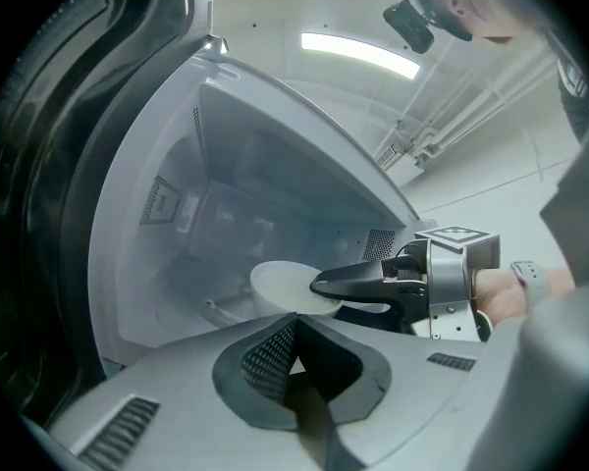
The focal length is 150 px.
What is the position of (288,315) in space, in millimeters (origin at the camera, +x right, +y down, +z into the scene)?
(-5, 56, 96)

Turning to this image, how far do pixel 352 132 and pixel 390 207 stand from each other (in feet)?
10.697

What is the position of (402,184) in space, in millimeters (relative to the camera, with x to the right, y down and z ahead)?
(2471, -1179, 2836)

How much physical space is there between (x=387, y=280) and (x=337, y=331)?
0.234 ft

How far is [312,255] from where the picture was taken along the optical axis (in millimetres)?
359

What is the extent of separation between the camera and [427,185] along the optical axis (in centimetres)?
203.6

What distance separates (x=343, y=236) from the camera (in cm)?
29.2

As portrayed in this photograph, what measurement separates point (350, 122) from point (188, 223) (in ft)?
10.306

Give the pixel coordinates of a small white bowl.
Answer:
(280, 285)

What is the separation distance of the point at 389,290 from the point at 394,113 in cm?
296.5

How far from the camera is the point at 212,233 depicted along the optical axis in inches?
12.03

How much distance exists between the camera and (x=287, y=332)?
8.4cm

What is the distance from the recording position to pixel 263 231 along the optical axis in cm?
35.6

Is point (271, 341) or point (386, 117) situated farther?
point (386, 117)

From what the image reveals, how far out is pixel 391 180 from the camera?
0.151 metres

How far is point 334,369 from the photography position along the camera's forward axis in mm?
62

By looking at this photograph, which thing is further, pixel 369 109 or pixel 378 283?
pixel 369 109

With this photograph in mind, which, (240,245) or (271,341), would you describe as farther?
(240,245)
